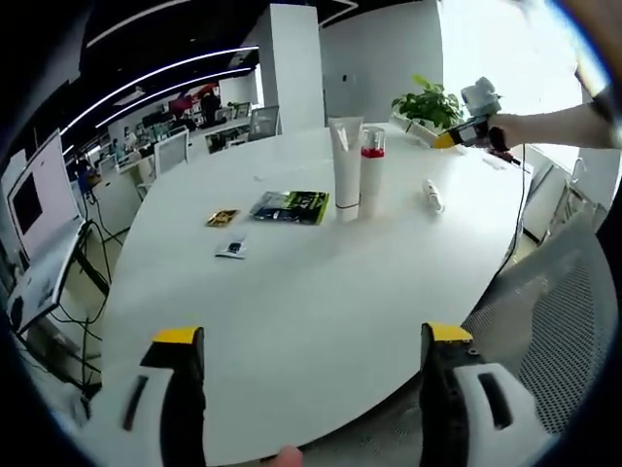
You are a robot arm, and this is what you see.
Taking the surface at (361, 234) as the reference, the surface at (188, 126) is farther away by 2.668 metres.
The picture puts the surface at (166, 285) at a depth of 0.277 metres.
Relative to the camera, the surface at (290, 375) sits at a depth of 0.178 metres.
